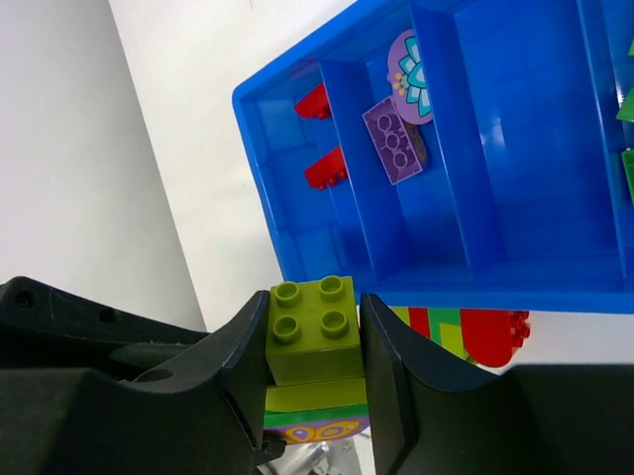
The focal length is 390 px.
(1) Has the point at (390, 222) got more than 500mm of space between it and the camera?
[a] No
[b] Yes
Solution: [a]
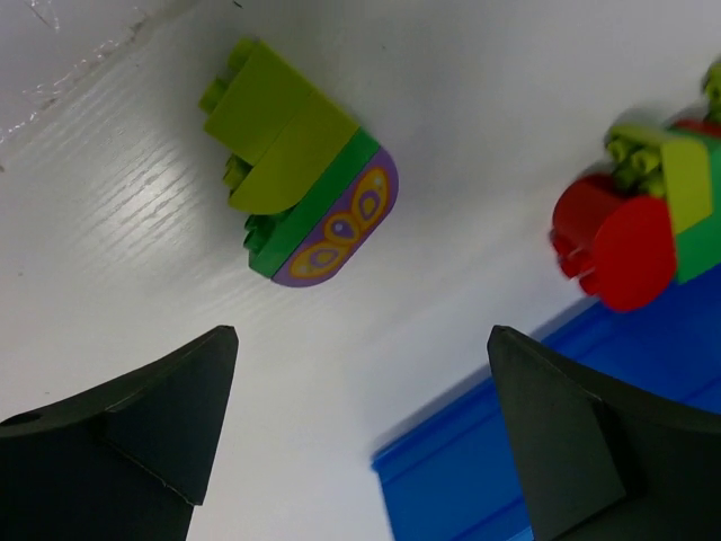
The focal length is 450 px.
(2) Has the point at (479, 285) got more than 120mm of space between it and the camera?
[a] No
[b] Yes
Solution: [b]
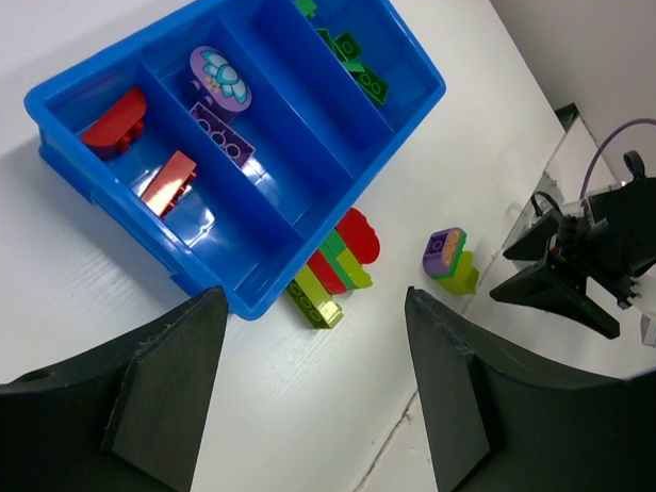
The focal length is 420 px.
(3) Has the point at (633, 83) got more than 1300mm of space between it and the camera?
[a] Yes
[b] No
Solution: [b]
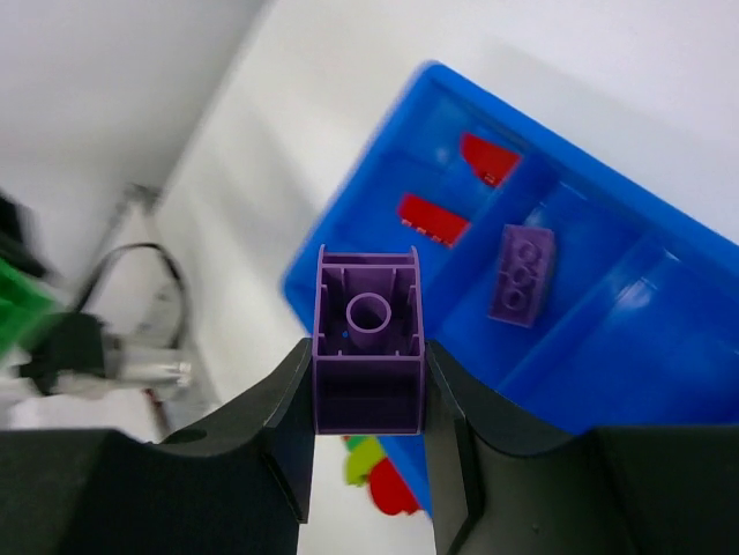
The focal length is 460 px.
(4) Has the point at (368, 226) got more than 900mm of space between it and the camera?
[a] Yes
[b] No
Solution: [b]
